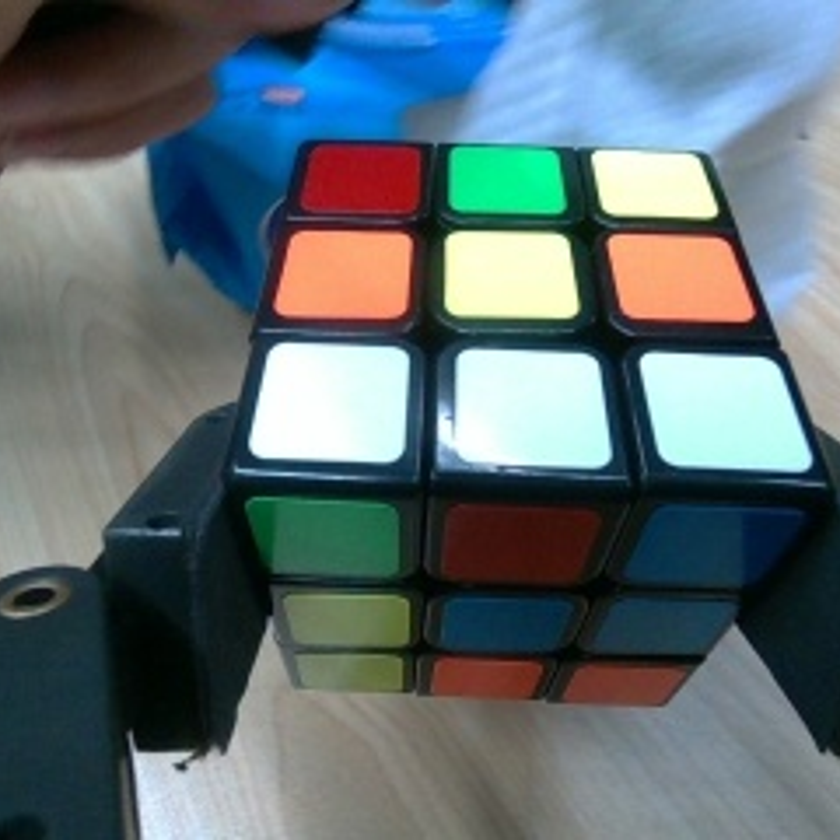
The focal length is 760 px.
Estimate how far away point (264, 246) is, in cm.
22.1
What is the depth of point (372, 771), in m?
0.15
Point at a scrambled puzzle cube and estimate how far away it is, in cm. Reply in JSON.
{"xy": [530, 474], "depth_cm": 7.0}
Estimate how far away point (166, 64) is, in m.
0.14
